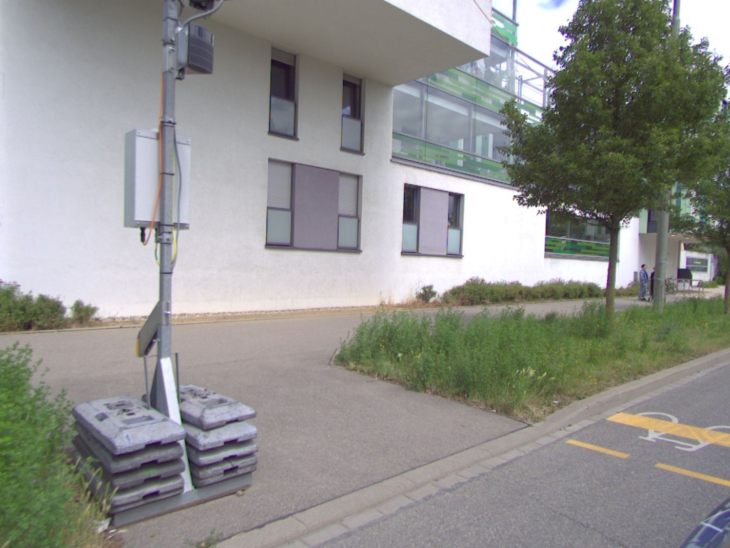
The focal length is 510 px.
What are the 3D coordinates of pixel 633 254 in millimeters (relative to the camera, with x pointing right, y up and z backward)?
(15780, 1116, -32221)

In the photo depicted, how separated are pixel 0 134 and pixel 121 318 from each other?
13.4 ft

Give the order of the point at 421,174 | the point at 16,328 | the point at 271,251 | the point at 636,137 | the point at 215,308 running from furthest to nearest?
the point at 421,174 → the point at 271,251 → the point at 215,308 → the point at 636,137 → the point at 16,328

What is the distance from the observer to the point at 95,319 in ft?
32.1

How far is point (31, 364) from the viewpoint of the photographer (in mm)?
5968

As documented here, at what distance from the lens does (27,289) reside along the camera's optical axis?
9.07m

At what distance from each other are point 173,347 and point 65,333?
7.04ft

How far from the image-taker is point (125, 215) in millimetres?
10502

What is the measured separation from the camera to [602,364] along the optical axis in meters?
7.86

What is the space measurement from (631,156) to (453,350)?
207 inches

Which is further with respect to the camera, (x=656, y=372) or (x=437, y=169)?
(x=437, y=169)

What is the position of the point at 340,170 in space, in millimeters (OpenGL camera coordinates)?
(-739, 2944, -15110)

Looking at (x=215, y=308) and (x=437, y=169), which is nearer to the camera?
(x=215, y=308)

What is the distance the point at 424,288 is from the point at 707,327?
292 inches

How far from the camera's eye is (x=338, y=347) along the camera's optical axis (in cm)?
815

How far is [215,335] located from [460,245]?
12.5 metres

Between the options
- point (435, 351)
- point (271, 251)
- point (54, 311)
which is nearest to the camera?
point (435, 351)

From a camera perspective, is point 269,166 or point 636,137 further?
point 269,166

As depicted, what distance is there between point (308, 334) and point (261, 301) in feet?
12.4

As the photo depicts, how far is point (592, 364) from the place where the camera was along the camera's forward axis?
25.3 ft

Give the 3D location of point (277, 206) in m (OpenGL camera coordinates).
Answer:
(-2.37, 1.76, -13.56)

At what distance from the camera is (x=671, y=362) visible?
28.7 ft

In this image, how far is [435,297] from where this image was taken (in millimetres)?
18447
